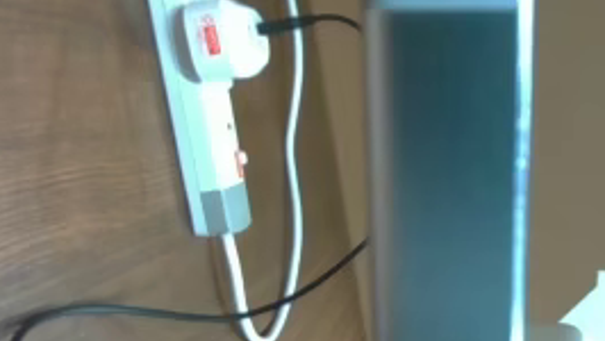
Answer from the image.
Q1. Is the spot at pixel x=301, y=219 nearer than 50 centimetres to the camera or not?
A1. Nope

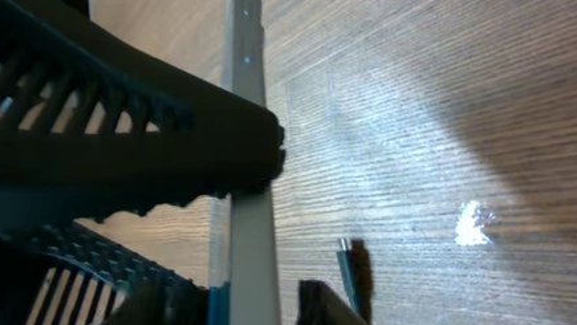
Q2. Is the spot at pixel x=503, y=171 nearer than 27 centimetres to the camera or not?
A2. Yep

